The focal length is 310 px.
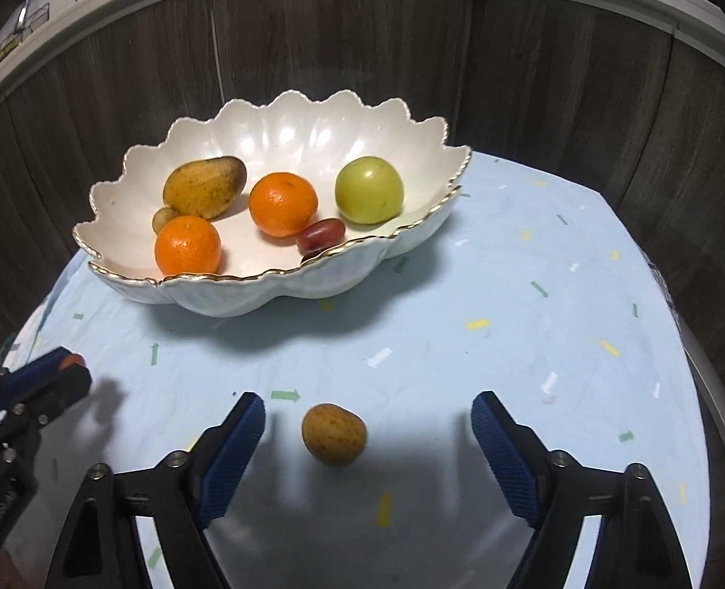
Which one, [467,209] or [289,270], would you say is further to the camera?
[467,209]

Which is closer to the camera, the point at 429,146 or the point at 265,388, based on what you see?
the point at 265,388

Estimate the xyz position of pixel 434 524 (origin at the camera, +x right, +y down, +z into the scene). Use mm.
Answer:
(30, 96, 101)

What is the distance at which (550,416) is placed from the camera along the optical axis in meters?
0.129

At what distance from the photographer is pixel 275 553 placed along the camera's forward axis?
9.1 centimetres

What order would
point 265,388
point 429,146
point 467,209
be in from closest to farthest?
point 265,388
point 429,146
point 467,209

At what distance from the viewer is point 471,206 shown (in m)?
0.249

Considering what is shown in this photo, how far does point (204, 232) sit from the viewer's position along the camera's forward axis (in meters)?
0.166

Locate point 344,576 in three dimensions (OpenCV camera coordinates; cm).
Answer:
(-0.8, 11.3, 8.5)

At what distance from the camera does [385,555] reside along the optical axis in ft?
0.301

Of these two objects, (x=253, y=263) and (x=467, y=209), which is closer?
(x=253, y=263)

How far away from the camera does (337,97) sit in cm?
27.5

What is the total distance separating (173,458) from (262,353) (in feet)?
0.304

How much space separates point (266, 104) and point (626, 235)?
0.524 meters

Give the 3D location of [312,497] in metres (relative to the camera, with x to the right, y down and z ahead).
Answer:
(-0.022, 0.086, 0.110)

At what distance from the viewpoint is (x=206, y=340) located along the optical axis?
163 millimetres

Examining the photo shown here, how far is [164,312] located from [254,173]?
6.60 inches

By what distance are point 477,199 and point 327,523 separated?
268 mm

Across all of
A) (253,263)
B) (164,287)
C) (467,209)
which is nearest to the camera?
(164,287)

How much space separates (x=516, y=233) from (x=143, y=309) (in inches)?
11.37

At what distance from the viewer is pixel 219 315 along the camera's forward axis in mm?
138

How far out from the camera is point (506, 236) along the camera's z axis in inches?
8.78

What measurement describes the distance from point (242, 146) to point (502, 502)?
1.167 feet
